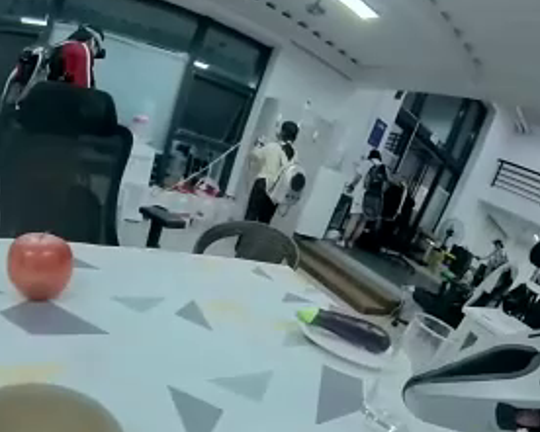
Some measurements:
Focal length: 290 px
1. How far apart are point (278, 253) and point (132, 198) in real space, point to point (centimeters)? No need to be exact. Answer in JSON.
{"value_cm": 223}
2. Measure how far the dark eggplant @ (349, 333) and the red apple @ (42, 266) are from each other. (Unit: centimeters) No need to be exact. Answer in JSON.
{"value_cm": 42}
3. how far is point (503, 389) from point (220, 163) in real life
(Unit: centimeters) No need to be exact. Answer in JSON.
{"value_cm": 405}
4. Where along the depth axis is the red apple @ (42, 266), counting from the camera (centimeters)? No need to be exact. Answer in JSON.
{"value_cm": 29}
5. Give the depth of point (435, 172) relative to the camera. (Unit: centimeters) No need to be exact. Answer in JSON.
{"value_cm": 522}
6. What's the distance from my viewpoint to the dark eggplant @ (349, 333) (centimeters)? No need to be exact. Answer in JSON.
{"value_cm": 42}
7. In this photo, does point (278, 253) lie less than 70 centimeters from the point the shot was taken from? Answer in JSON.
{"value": false}
